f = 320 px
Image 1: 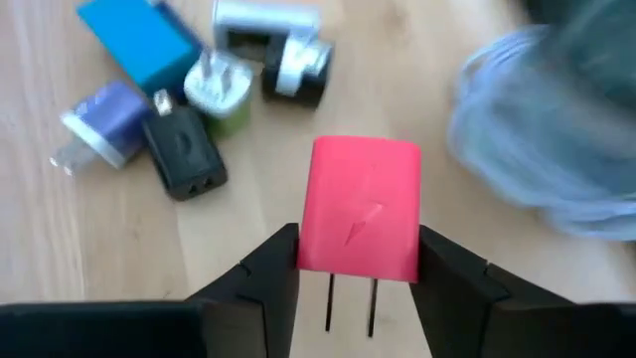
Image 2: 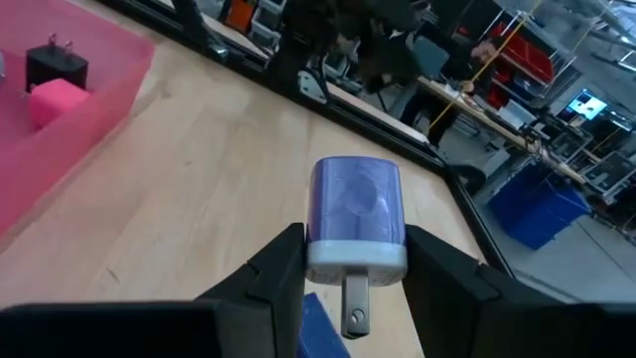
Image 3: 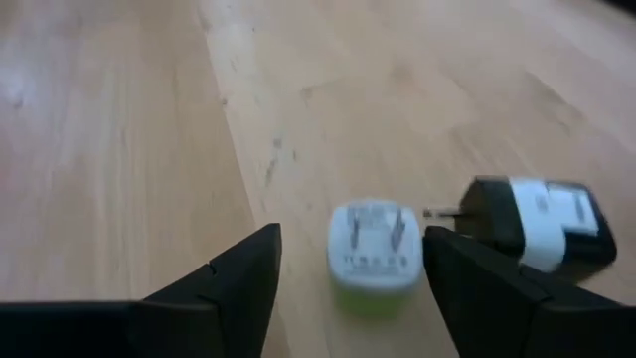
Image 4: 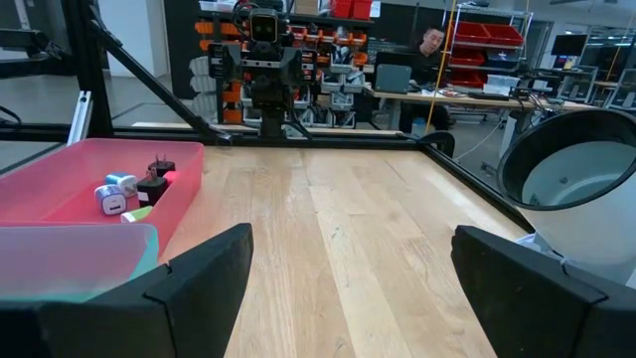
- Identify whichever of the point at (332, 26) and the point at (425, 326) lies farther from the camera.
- The point at (332, 26).
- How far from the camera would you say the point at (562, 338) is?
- About 6.3 centimeters.
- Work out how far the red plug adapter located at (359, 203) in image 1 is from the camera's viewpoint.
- About 8.0 centimeters.
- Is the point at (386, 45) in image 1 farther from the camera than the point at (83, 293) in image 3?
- Yes.
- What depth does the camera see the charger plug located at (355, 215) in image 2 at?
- About 8.6 centimeters.
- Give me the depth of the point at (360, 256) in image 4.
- About 38.0 centimeters.
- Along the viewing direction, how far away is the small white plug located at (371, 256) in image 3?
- About 9.2 centimeters.
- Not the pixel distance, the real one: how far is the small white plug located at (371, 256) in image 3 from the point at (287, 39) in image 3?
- About 18.6 centimeters.
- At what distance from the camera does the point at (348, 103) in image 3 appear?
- About 18.2 centimeters.
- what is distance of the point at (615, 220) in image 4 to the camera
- About 24.1 centimeters.
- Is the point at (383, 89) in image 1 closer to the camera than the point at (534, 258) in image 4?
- No.
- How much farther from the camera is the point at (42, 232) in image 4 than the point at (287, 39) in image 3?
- 4.8 centimeters.
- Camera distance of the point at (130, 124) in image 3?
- About 18.3 centimeters.
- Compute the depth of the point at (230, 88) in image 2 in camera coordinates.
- About 45.3 centimeters.
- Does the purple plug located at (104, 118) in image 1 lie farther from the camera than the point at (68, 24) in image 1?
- No.
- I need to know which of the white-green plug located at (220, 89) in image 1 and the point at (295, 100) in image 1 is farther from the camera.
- The point at (295, 100) in image 1.
